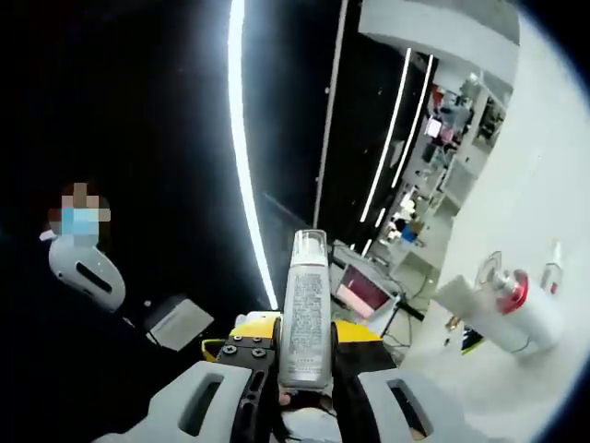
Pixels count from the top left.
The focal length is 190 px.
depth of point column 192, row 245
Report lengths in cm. 225.7
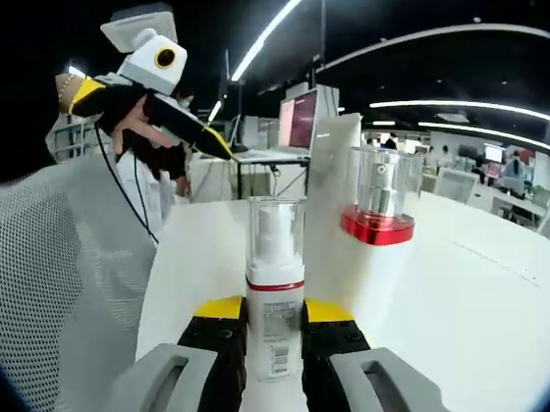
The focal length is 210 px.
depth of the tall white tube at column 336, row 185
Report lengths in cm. 13.3
